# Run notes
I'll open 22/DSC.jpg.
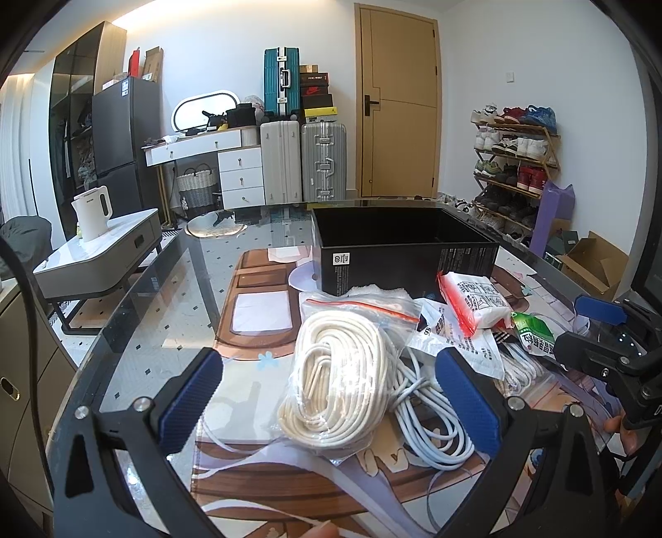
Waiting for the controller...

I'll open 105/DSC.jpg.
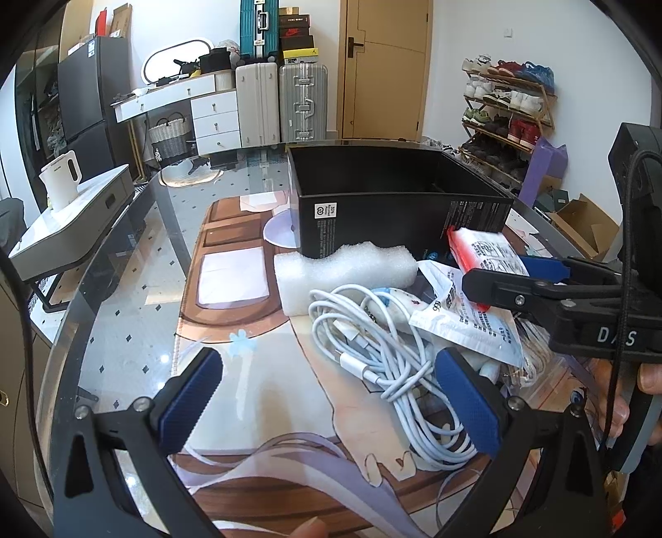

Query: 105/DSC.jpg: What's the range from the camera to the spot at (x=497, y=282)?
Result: 11 centimeters.
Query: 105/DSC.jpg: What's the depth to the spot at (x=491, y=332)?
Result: 11 centimeters.
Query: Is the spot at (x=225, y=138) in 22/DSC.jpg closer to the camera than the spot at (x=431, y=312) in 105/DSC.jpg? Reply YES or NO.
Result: NO.
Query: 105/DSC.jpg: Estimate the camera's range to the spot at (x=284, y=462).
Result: 10 centimeters.
